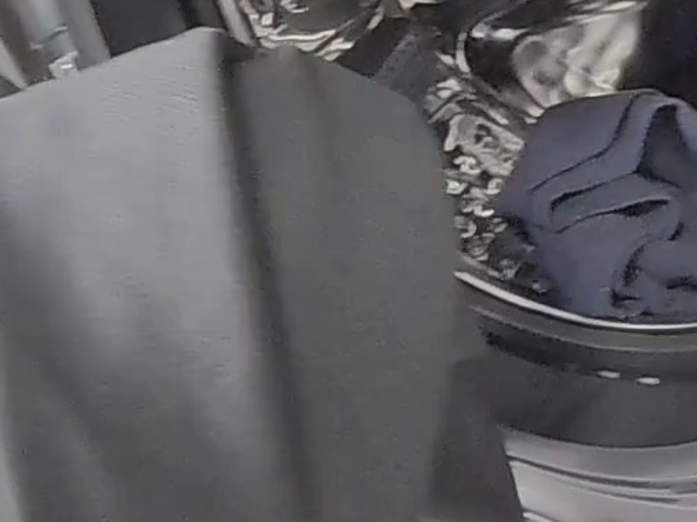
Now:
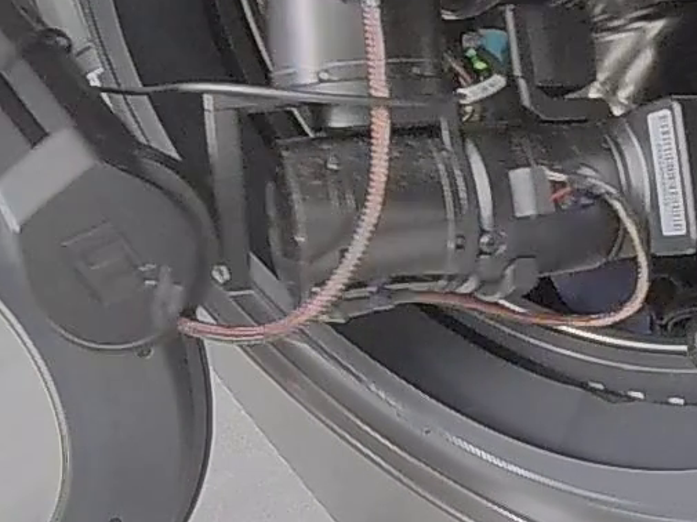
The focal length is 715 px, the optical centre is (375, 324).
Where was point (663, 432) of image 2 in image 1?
[635, 411]
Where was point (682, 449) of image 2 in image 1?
[654, 427]
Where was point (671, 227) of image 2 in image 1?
moved
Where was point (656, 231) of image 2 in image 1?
moved
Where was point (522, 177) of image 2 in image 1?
moved
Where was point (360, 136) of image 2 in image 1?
moved
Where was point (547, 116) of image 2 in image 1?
moved
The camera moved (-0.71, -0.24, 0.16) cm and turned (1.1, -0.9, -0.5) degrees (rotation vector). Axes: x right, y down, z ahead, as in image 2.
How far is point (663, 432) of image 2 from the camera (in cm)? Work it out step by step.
Same point in image 1: (635, 411)
Lens distortion: too large to triangulate
Depth by eye ≈ 28.3 cm
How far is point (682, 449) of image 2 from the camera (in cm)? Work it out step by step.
Same point in image 1: (654, 427)
Lens distortion: too large to triangulate
Depth by eye ≈ 26.5 cm
